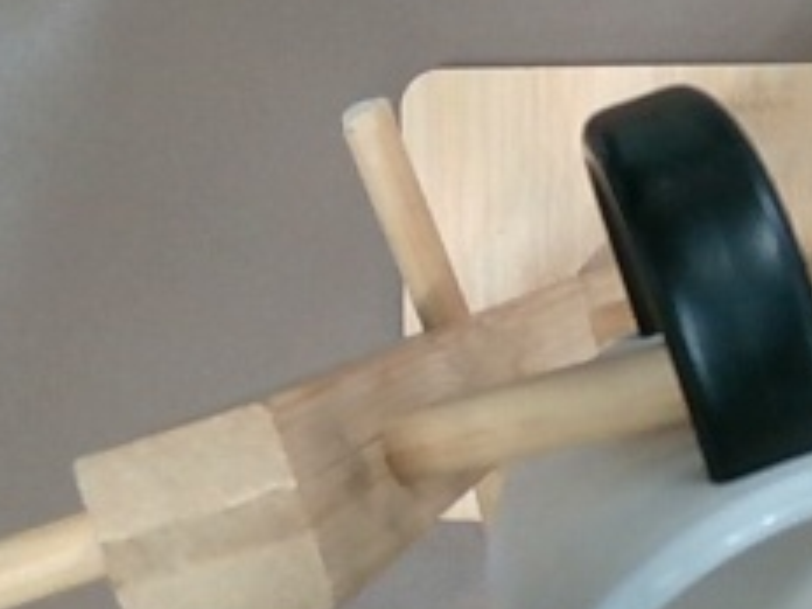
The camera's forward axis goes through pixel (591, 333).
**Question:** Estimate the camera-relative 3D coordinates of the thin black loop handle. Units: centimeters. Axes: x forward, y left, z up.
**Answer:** (13.9, -1.2, 0.8)

